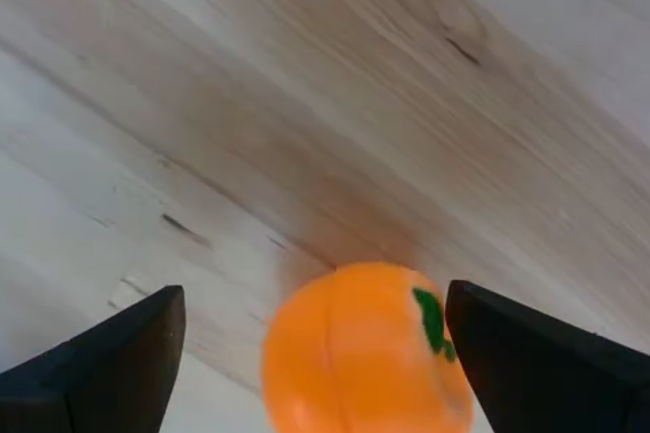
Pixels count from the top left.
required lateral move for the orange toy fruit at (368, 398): right
